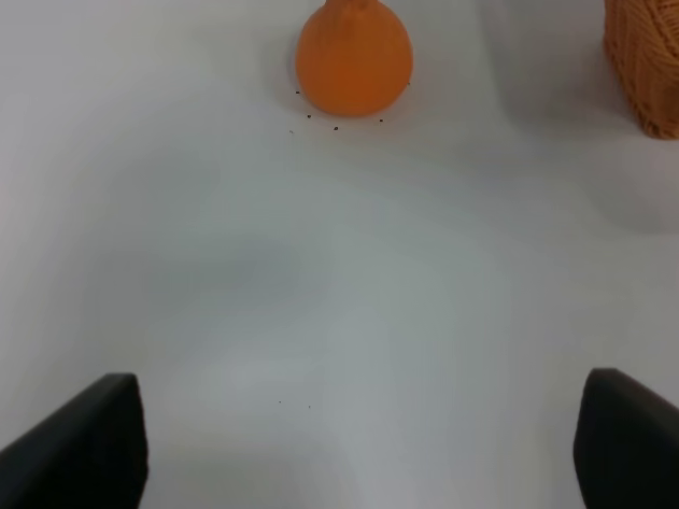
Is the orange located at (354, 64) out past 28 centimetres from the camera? yes
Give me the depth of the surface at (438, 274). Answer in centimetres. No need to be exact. Depth: 41 centimetres.
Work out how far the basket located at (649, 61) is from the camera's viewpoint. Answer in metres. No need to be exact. About 0.39 metres from the camera.
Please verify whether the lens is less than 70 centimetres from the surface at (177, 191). yes
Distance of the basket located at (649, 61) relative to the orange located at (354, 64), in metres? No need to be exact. I get 0.18 metres.
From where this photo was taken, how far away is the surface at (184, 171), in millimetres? Approximately 458 millimetres.
